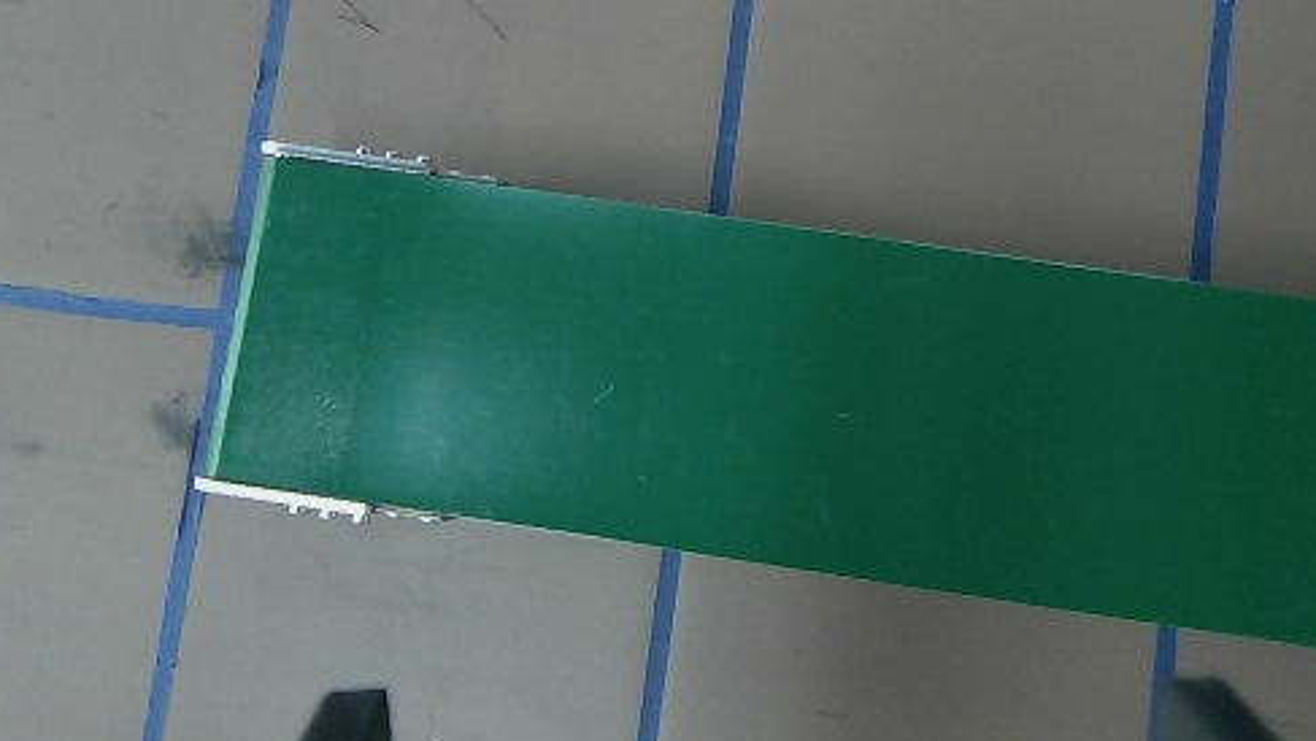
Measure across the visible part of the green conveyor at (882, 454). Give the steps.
True size ≈ 14.6 cm
Edges: (864, 577), (913, 245)
Size in pixels = √((913 - 864)² + (577 - 245)²) = 336 px
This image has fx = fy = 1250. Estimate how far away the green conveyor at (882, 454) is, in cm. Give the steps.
Distance from the camera = focal length × true size / size in pixels = 1250 × 14.6 / 336 = 54.3 cm
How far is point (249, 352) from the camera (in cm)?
56.6
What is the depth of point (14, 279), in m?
0.647
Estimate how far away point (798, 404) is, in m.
0.550
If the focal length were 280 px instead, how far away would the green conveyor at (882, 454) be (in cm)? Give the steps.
Distance from the camera = focal length × true size / size in pixels = 280 × 14.6 / 336 = 12.2 cm
